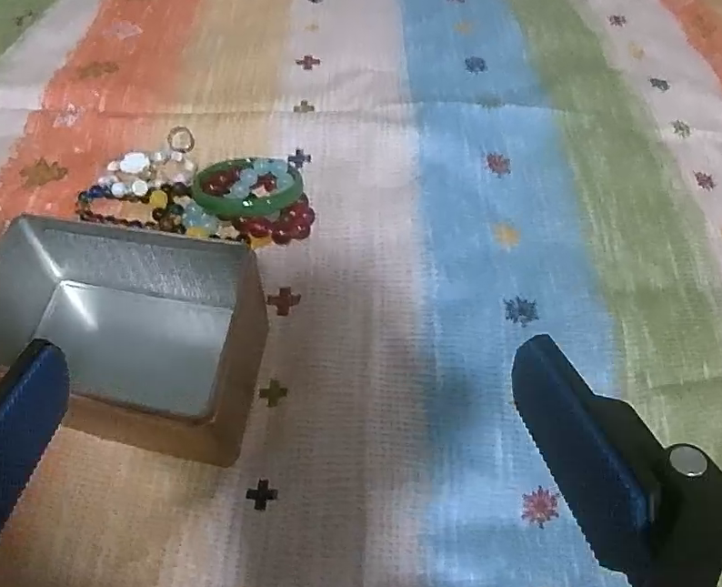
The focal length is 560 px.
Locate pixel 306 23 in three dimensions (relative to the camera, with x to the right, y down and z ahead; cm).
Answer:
(-4.6, -24.5, 46.6)

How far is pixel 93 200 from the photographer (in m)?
0.35

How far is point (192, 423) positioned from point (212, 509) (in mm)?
63

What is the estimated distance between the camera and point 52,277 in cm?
29.5

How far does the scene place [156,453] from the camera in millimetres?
264

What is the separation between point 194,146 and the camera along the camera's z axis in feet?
1.25

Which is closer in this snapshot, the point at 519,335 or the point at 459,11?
the point at 519,335

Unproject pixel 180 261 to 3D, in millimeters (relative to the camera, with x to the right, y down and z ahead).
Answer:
(-92, -15, 275)

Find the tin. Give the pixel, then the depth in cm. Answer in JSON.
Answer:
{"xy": [128, 328], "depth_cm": 29.6}

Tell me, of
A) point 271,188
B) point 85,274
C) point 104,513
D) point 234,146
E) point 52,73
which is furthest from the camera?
point 52,73

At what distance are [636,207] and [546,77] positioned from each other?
0.14m

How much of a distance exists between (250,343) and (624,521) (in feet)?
0.71

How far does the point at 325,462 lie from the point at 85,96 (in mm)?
350

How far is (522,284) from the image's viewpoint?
33.1 centimetres

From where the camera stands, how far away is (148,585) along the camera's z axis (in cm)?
22.3

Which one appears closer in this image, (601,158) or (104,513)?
(104,513)

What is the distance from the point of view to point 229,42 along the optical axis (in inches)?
17.74

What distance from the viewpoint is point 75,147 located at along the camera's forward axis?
373 mm
